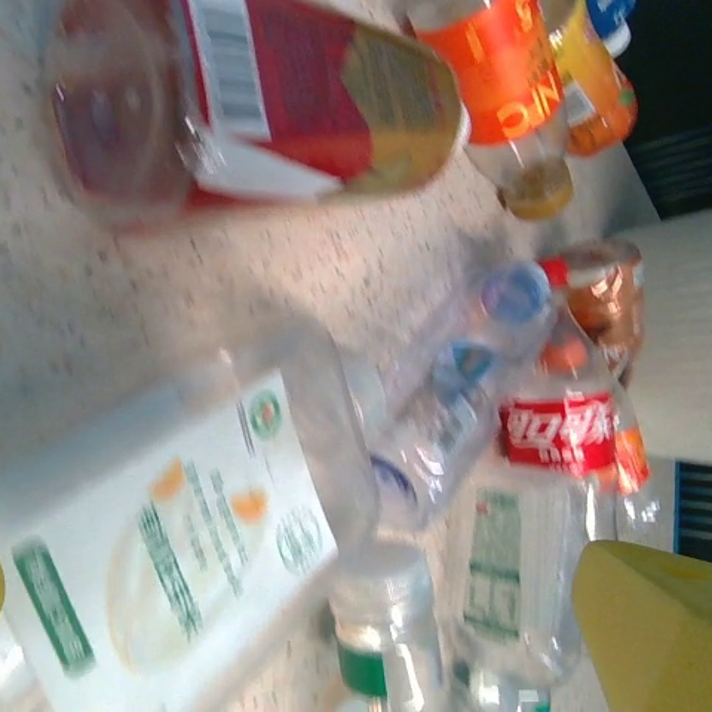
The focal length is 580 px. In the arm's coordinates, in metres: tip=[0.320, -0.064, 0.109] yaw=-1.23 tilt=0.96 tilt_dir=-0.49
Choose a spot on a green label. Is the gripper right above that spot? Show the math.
Green label: pixel (31, 556)
Going straight down, the gripper lands at: (127, 527)
Gap right in the image: about -0.021 m
Gap up in the image: about -0.003 m
Image right, in the arm's axes = (cos(yaw), sin(yaw)) = (cos(-1.23), sin(-1.23)) = (0.334, -0.942)
Image up, in the arm's axes = (-sin(yaw), cos(yaw)) = (0.942, 0.334)
Move = gap right * image right + gap up * image up = -0.021 * (0.334, -0.942) + (-0.003) * (0.942, 0.334) = (-0.010, 0.019) m
New position = tip + move = (0.320, -0.064) + (-0.010, 0.019) = (0.310, -0.045) m
Length of the move = sqrt((-0.010)^2 + 0.019^2) = 0.021 m
Lined up (within 0.02 m)? 0.021 >= 0.02, so no
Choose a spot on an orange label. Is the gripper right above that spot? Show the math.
Orange label: pixel (631, 453)
Going straight down, the gripper lands at: (127, 527)
Gap right in the image: about 0.385 m
Gap up in the image: about 0.000 m
Image right, in the arm's axes = (cos(yaw), sin(yaw)) = (cos(-1.23), sin(-1.23)) = (0.334, -0.942)
Image up, in the arm's axes = (-sin(yaw), cos(yaw)) = (0.942, 0.334)
Move = gap right * image right + gap up * image up = 0.385 * (0.334, -0.942) + 0.000 * (0.942, 0.334) = (0.129, -0.363) m
New position = tip + move = (0.320, -0.064) + (0.129, -0.363) = (0.449, -0.427) m
Length of the move = sqrt(0.129^2 + (-0.363)^2) = 0.385 m
Lined up (within 0.02 m)? 0.385 >= 0.02, so no
